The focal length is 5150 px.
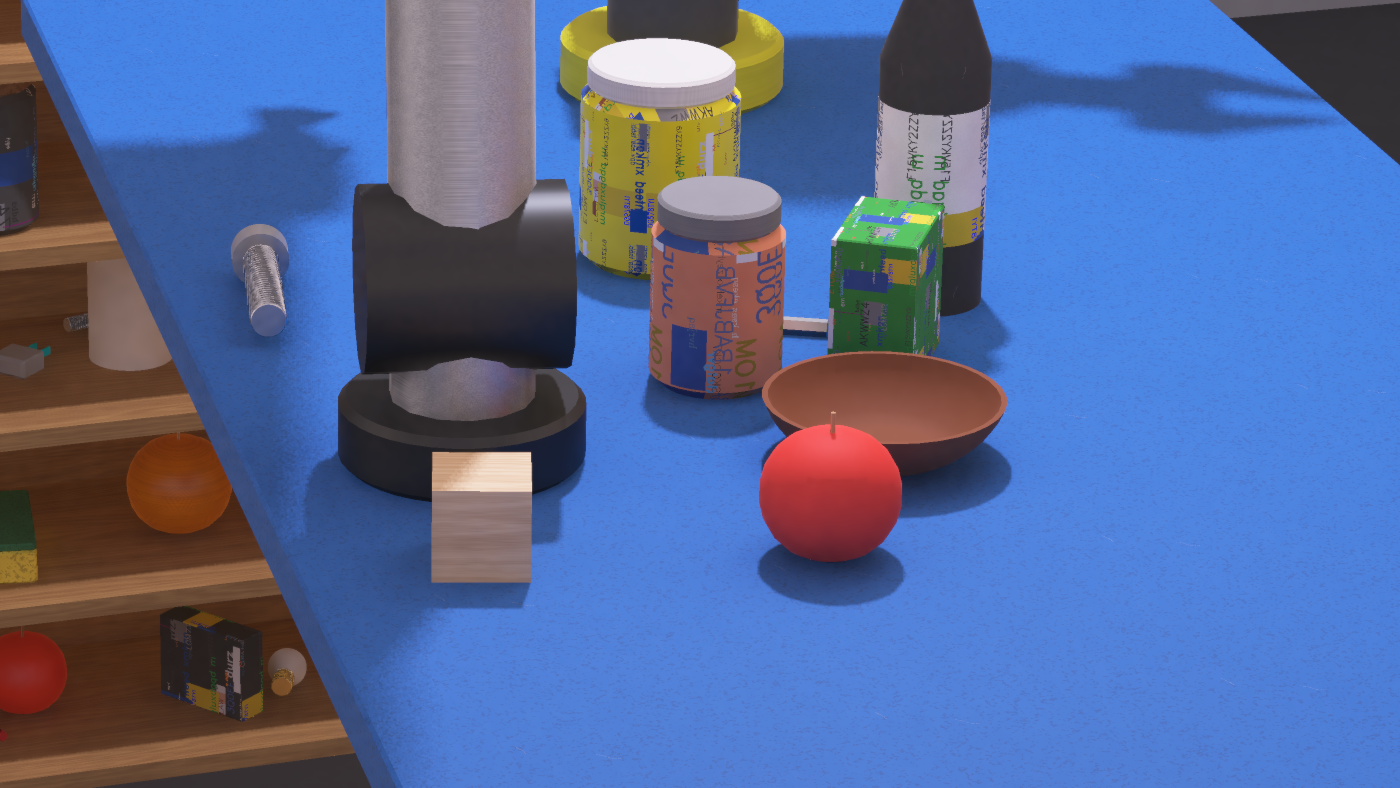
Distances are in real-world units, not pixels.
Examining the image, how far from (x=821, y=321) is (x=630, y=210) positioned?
132mm

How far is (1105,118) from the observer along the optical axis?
10.146 ft

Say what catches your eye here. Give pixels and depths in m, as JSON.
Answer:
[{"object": "bowl", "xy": [891, 403], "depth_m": 2.636}, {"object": "box", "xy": [886, 278], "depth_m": 2.661}]

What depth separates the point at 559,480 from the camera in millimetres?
2549

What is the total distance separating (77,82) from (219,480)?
96.0 centimetres

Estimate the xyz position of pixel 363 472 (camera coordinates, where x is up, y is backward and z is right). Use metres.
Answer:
(-0.039, -2.543, -0.166)

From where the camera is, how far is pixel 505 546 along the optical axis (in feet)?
7.996

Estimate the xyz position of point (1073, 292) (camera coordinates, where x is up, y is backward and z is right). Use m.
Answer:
(0.056, -2.820, 0.205)

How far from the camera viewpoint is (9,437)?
3870 mm

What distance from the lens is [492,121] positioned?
2499mm

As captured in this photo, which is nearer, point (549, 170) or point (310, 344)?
point (310, 344)

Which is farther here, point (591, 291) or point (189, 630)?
point (189, 630)

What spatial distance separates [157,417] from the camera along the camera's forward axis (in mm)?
3905

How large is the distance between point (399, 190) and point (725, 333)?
0.705 ft

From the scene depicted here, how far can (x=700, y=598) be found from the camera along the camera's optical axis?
7.982ft

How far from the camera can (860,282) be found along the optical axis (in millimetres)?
2666

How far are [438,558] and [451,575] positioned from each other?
0.035 feet

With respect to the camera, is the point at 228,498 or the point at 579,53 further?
the point at 228,498
